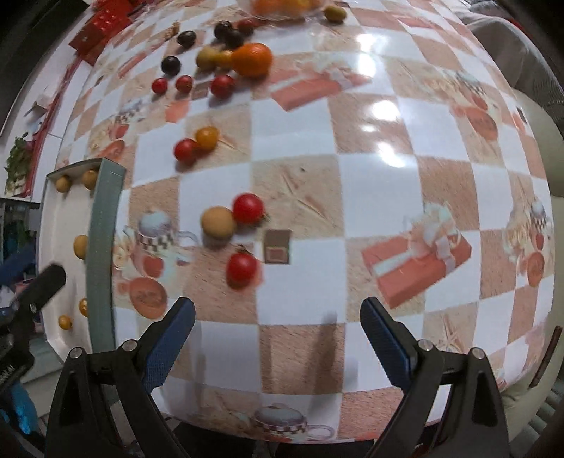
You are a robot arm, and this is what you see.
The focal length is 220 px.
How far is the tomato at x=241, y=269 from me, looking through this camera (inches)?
The depth is 5.7 in.
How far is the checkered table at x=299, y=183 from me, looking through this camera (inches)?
The depth is 6.1 in.
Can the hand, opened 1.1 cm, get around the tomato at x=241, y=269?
No
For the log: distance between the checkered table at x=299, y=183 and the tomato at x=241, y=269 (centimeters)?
It comes to 7.5 cm.
